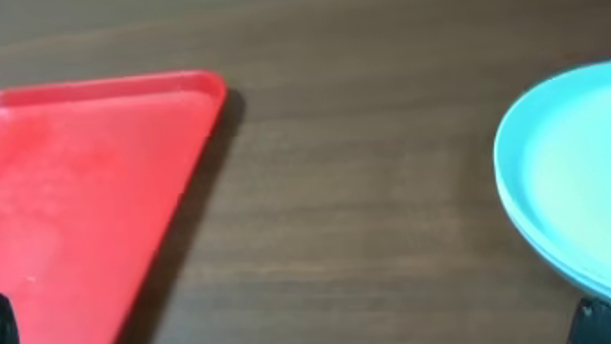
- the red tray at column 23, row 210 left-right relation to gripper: left
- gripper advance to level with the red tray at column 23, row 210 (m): 0.288
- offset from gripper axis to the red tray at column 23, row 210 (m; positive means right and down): (-0.204, 0.173)
